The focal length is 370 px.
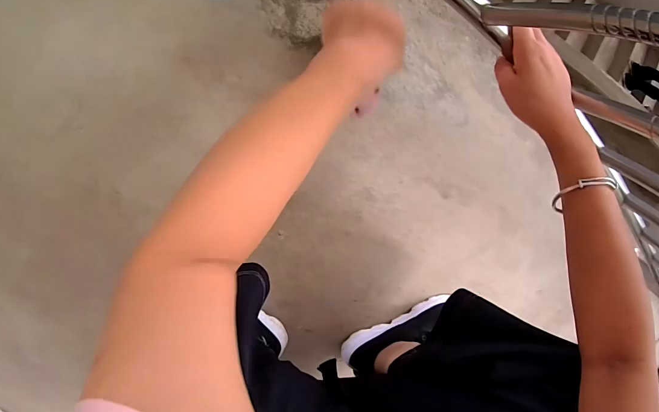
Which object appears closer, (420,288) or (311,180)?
(311,180)

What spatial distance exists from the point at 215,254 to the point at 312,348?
0.47m

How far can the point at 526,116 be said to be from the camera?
29.9cm

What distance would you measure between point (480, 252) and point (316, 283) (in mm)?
305

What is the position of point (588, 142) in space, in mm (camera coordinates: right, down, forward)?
(225, -61, 264)

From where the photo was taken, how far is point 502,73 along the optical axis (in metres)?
0.32

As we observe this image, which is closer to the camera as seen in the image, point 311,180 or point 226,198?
point 226,198

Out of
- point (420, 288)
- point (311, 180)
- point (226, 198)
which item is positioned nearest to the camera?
point (226, 198)

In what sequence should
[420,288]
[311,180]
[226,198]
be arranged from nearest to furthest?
[226,198] < [311,180] < [420,288]

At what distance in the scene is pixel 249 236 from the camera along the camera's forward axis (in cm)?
23.4

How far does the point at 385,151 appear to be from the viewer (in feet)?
1.65

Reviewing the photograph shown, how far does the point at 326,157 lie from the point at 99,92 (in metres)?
0.30

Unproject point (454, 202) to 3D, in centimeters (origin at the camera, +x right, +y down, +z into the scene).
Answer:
(20.0, -0.8, 57.5)

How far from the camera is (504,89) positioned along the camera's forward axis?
1.029 ft

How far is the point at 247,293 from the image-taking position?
0.35 metres

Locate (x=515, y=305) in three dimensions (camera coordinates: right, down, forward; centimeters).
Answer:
(42.9, 21.5, 75.2)

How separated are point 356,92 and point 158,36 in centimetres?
26.2

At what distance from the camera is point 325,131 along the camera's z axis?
273mm

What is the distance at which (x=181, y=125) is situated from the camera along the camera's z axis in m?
0.43

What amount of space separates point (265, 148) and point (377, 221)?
0.34 metres

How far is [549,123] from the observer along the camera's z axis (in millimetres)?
276

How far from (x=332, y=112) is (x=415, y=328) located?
430 mm

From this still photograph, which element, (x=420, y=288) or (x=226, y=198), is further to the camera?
(x=420, y=288)
